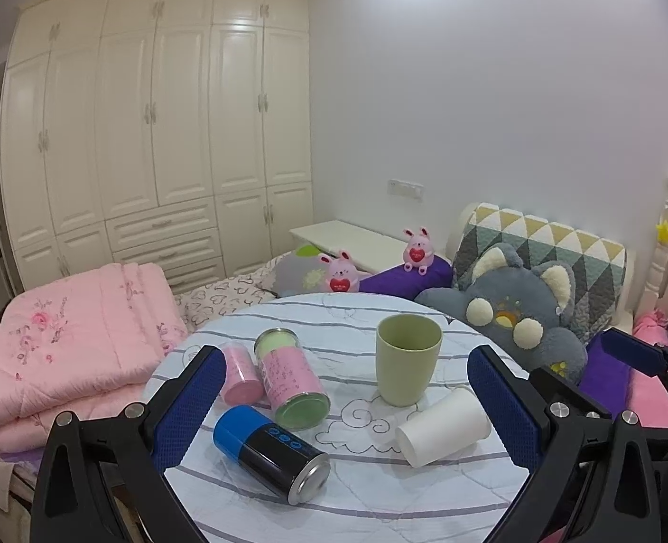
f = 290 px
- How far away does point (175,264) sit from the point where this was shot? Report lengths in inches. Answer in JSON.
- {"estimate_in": 70.6}
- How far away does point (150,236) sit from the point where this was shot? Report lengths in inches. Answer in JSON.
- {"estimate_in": 64.4}
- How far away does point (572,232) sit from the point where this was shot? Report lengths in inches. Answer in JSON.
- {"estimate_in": 30.1}
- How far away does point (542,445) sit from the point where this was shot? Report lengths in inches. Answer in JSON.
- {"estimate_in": 2.1}
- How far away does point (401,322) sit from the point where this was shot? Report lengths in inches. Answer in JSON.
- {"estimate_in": 13.9}
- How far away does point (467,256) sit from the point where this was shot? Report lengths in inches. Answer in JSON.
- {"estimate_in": 40.2}
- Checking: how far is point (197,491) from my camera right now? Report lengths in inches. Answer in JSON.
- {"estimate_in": 8.4}
